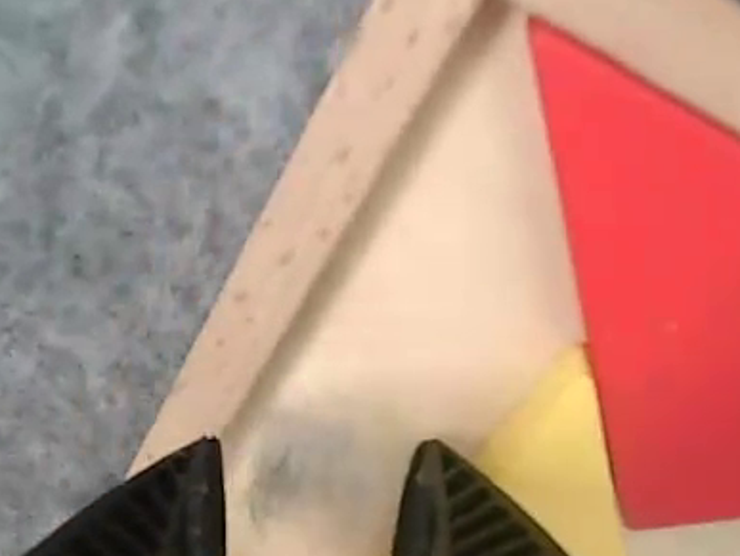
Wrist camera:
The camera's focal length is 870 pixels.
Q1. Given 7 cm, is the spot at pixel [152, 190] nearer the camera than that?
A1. no

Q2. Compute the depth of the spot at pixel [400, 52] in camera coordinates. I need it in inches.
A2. 4.0

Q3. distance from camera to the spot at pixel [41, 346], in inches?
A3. 5.0

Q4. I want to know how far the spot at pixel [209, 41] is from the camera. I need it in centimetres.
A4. 10.7

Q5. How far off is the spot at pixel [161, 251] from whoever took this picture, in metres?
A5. 0.119

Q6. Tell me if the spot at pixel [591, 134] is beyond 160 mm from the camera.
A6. no

